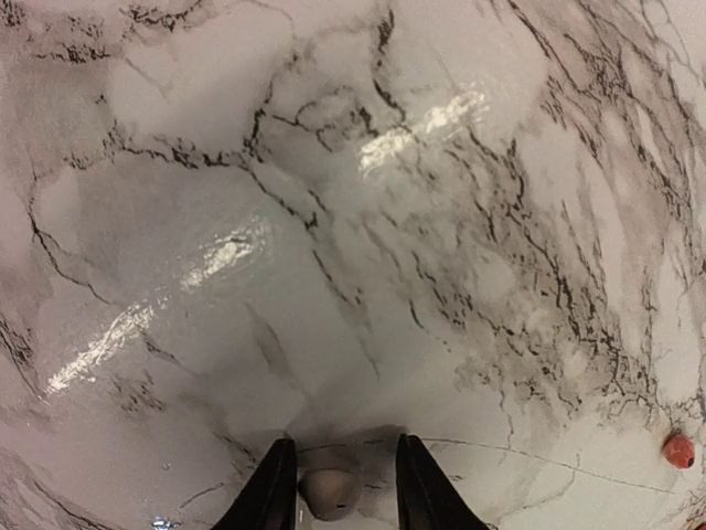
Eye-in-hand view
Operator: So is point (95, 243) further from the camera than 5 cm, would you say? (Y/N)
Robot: Y
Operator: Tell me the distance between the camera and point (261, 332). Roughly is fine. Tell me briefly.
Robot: 8 cm, roughly.
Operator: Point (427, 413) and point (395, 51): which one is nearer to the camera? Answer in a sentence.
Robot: Point (395, 51) is nearer the lens.
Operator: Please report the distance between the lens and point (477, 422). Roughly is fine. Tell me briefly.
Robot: 10 cm, roughly.
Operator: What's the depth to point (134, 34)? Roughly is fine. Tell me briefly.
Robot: Depth: 7 cm.
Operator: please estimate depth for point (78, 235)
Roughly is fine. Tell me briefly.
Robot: Maybe 8 cm.
